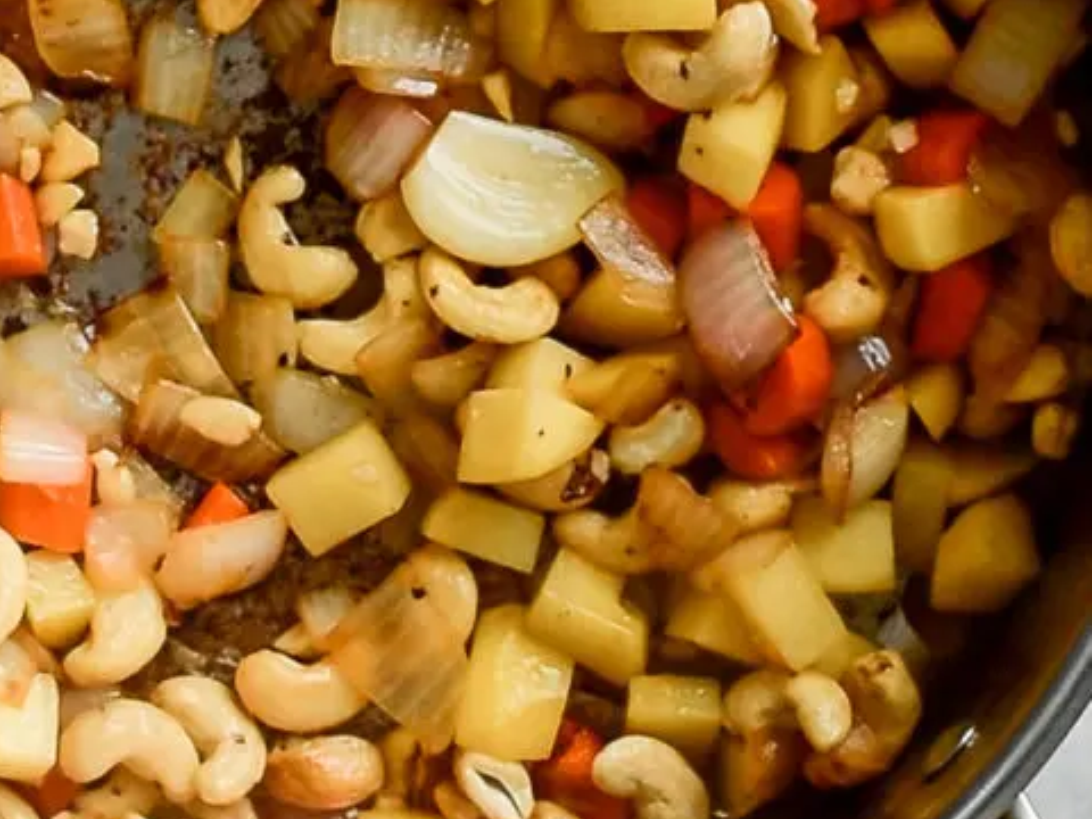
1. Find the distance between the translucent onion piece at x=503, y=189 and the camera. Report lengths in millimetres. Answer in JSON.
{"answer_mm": 665}
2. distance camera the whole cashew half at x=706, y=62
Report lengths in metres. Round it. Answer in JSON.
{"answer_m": 0.64}
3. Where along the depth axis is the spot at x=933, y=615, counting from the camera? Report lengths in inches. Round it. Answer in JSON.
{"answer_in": 26}
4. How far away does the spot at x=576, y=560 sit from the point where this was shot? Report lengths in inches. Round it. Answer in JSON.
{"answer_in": 26}
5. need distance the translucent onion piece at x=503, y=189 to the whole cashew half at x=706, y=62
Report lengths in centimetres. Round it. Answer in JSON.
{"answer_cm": 4}
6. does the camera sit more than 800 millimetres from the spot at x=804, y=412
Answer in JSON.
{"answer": false}
